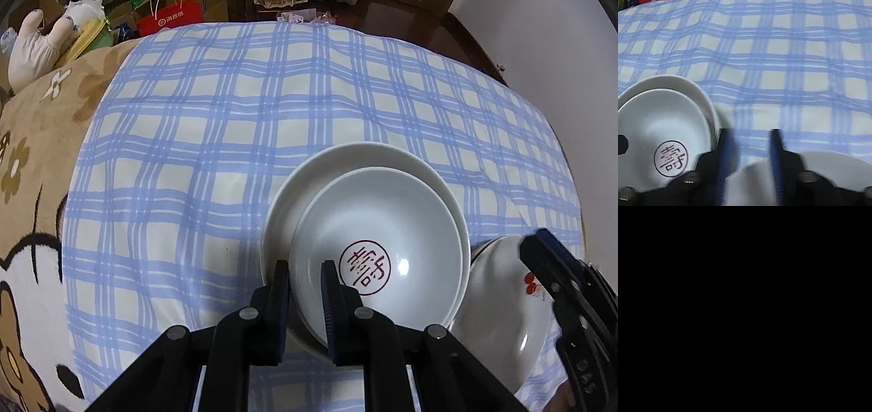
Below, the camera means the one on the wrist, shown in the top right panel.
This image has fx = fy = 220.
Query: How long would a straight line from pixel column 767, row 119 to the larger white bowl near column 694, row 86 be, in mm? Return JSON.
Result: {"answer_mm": 78}
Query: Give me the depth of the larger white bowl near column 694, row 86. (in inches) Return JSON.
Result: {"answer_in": 7.8}
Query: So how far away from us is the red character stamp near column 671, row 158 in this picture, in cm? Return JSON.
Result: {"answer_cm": 21.5}
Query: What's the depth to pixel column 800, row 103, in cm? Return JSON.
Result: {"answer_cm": 21.4}
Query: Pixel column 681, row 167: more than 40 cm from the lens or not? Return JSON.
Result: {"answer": false}
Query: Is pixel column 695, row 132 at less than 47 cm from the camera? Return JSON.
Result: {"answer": true}
